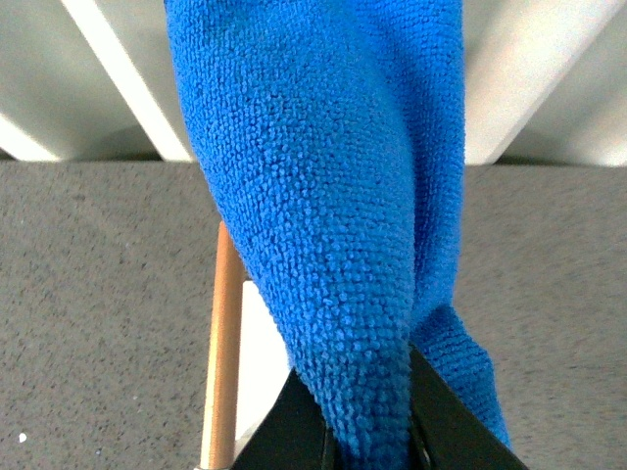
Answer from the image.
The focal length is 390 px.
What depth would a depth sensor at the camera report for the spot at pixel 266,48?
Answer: Around 10.0 cm
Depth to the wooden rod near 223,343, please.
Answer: Around 17.3 cm
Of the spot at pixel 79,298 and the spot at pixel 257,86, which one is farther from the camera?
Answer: The spot at pixel 79,298
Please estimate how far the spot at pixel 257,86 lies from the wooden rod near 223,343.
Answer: Around 11.8 cm
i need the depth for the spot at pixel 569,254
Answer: Around 34.9 cm
